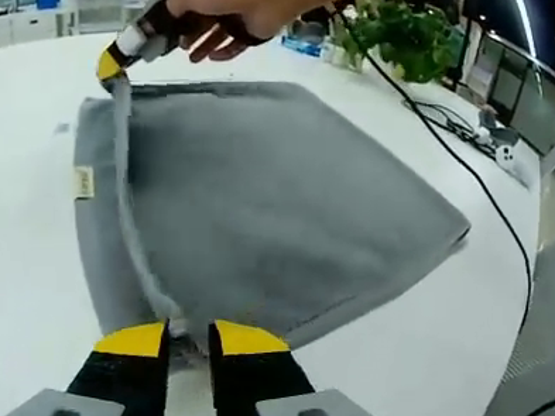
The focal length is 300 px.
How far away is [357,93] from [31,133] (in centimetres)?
64.6

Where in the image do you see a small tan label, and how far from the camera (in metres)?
[84,182], 0.198 metres

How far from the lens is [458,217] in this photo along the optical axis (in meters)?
0.31

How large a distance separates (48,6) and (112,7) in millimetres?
926

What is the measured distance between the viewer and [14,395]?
7.5 centimetres

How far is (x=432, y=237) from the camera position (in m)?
0.27

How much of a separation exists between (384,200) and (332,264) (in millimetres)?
122

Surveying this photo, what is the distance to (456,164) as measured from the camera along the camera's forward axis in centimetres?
47.9

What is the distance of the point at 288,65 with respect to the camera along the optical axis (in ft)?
2.33

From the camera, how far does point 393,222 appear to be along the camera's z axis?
271 mm

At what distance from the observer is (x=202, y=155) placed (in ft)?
0.89

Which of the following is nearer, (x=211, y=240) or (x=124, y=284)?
(x=124, y=284)

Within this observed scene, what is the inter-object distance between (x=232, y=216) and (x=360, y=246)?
10.5 cm

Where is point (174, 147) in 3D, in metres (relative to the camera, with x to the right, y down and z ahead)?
(-0.098, -0.059, 0.271)

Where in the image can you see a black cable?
[490, 198]

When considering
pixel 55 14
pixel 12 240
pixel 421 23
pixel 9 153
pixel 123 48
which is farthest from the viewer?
pixel 55 14

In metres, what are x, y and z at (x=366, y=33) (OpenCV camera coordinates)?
(0.281, -0.476, 0.718)

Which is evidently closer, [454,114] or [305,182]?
[305,182]

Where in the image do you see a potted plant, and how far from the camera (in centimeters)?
(403, 35), 67.9 centimeters

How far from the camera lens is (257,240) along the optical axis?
0.21m
